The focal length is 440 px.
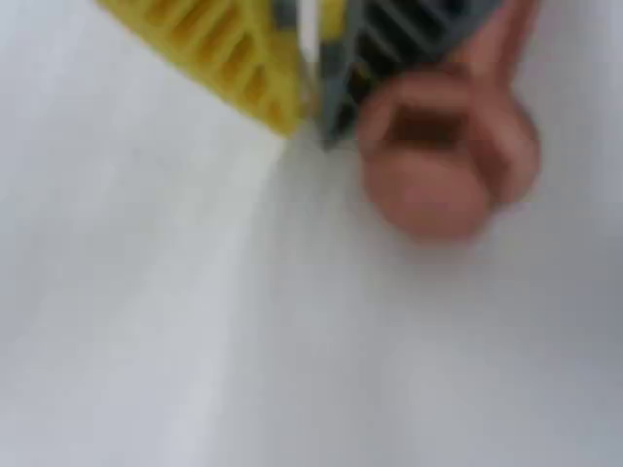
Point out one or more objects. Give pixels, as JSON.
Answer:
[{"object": "copper bolt", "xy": [438, 165]}]

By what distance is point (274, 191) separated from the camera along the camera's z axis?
122 mm
